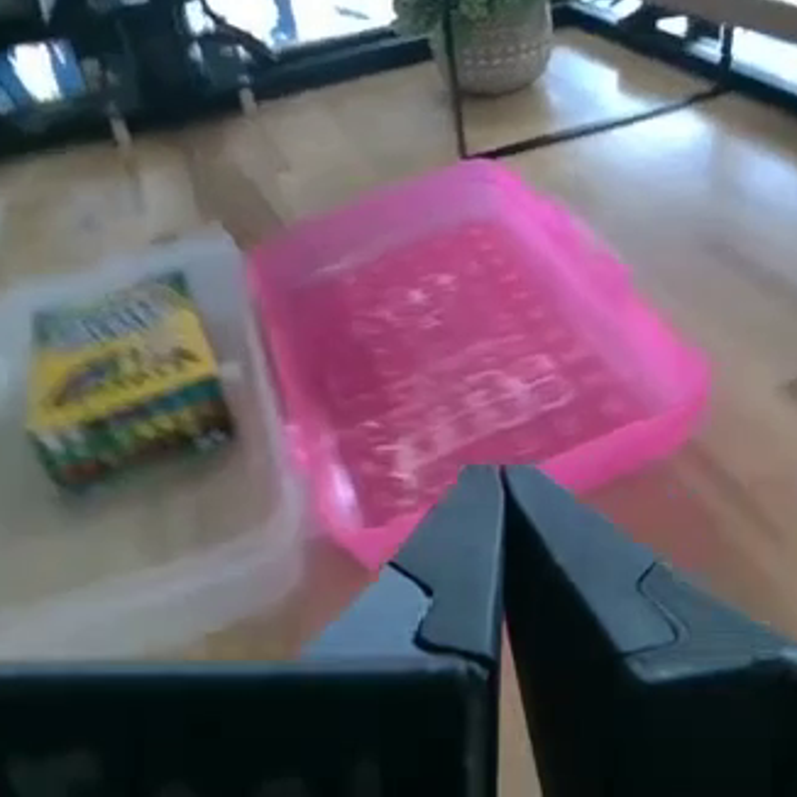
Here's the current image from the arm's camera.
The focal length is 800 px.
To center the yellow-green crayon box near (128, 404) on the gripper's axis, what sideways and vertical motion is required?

Left by 12.5 centimetres, down by 6.4 centimetres

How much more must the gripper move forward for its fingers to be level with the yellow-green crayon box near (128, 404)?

17.7 centimetres

